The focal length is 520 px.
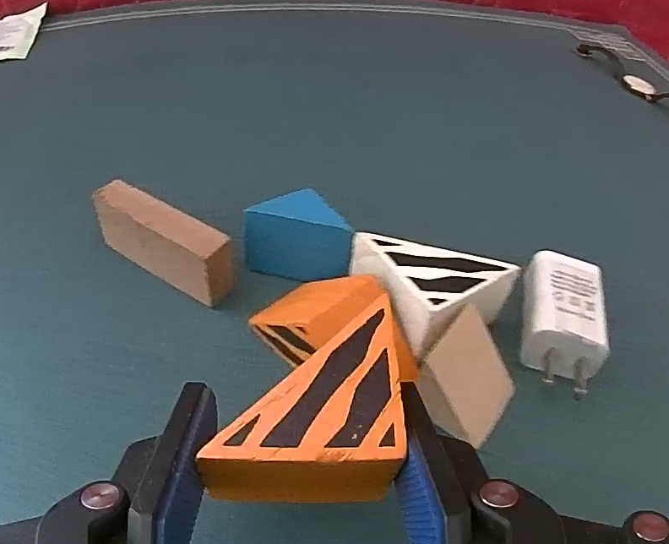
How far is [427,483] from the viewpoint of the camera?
0.09m

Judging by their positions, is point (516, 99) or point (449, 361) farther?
point (516, 99)

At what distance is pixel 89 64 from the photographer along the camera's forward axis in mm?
327

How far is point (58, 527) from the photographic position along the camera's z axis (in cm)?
6.8

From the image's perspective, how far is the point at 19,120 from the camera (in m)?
0.27

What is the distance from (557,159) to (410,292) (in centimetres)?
17.8

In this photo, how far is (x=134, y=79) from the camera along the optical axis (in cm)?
31.3

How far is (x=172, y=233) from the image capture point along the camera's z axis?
175mm

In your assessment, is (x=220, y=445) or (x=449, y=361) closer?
(x=220, y=445)

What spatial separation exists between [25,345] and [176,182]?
0.11 meters

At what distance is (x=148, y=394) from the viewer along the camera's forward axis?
16.1 cm

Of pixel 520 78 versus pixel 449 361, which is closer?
pixel 449 361

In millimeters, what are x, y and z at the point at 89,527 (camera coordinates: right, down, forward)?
(-39, 41, 70)

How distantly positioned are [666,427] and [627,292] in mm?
70

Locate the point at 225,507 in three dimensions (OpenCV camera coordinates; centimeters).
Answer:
(-3.1, 6.8, 13.8)

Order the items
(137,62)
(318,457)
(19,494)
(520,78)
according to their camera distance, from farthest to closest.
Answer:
(520,78) → (137,62) → (19,494) → (318,457)

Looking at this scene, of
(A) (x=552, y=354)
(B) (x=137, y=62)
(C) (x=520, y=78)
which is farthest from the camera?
(C) (x=520, y=78)

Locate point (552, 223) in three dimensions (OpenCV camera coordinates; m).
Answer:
(0.108, -0.023, 0.243)

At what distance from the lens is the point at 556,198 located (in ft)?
0.84

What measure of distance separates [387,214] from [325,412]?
14.7 cm

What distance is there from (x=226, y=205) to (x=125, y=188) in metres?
0.05

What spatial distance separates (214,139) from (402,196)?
0.10m

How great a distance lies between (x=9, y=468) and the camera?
135 mm
